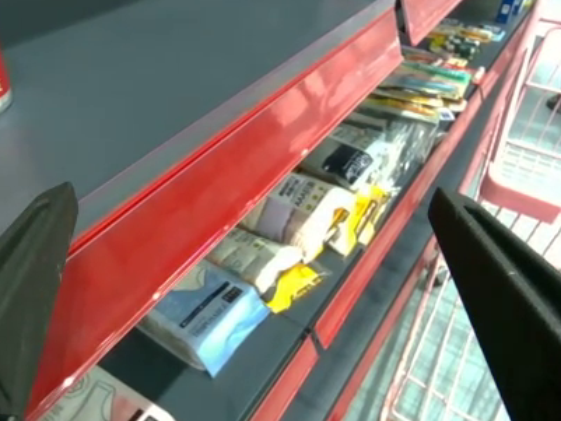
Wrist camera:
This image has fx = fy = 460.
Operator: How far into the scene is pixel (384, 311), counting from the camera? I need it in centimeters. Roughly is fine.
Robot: about 116 cm
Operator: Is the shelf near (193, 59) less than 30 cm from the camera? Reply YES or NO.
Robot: YES
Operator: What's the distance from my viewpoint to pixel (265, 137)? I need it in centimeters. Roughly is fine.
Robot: about 22 cm
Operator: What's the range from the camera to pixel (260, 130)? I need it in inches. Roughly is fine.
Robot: about 9 in
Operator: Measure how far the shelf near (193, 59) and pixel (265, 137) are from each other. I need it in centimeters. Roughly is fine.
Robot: about 6 cm
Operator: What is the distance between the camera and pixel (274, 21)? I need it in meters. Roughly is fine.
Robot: about 0.29 m
